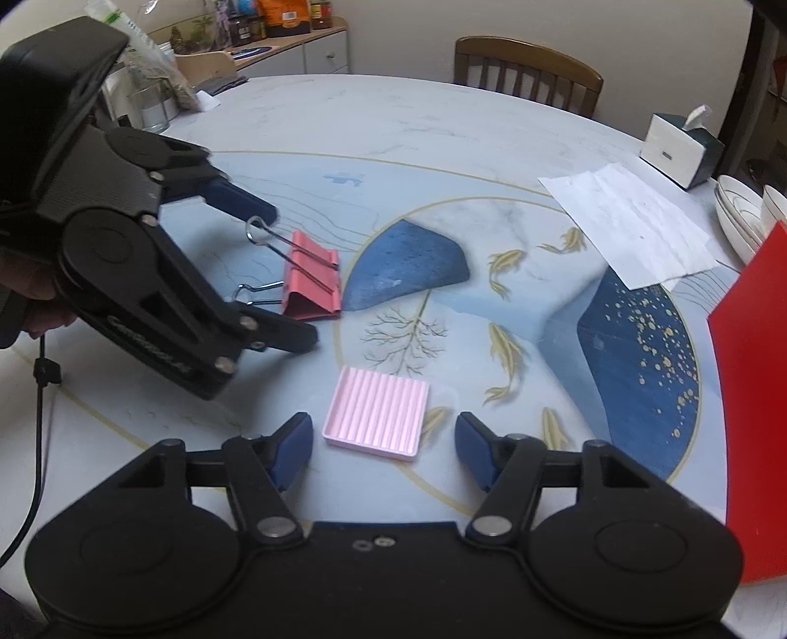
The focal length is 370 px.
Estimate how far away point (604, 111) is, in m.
0.856
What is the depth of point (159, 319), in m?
0.112
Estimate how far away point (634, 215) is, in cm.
27.5
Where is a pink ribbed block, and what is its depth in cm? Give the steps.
Location: (375, 413)
Opposite edges: (331, 404), (422, 422)
Size in pixels = √((422 − 331)² + (422 − 404)²) = 93 px
Physical size ≈ 4.3 cm
Distance from the camera = focal length × physical size / size in pixels = 370 × 4.3 / 93 = 17.1 cm
